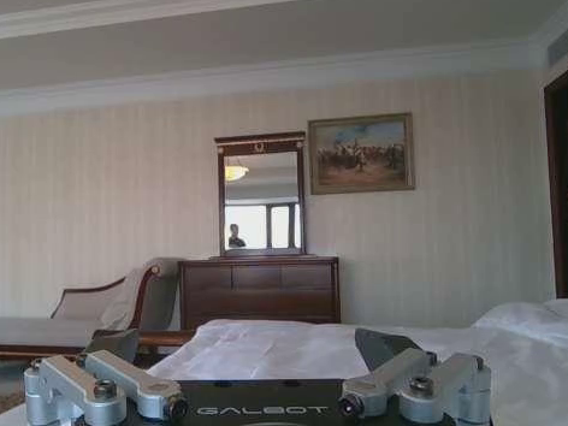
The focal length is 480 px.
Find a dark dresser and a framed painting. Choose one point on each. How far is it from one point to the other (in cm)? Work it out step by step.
Dark dresser: pixel (272, 287), depth ≈ 330.8 cm
Framed painting: pixel (360, 154), depth ≈ 367.9 cm
Offset in the image plane ≈ 122.0 cm
Depth offset = 367.9 - 330.8 = 37.1 cm
Straight-line distance = √(offset in the image plane² + depth offset²) = √(122.0² + 37.1²) = 127.5 cm
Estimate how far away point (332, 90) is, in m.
3.758
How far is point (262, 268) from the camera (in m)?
3.327
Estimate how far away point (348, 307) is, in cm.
364.4
